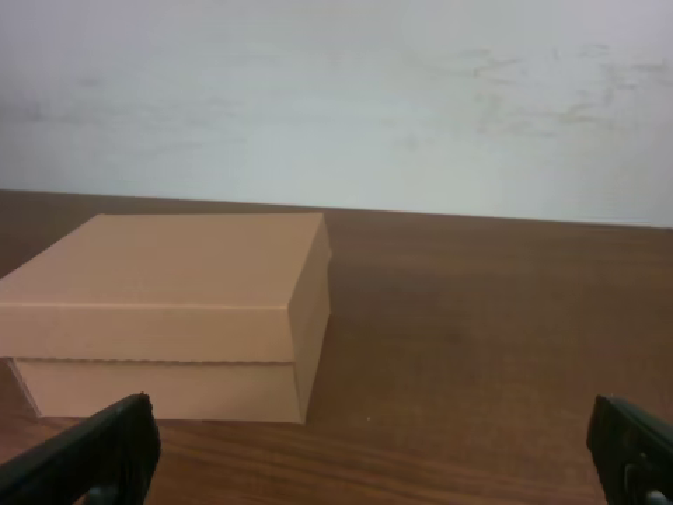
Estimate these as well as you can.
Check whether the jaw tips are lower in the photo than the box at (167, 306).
Yes.
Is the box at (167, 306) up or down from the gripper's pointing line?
Move down.
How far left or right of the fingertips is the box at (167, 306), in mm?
I'd say 123mm to the left.
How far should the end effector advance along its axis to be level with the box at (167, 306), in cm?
Around 15.4cm forward.
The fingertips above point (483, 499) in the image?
Yes.
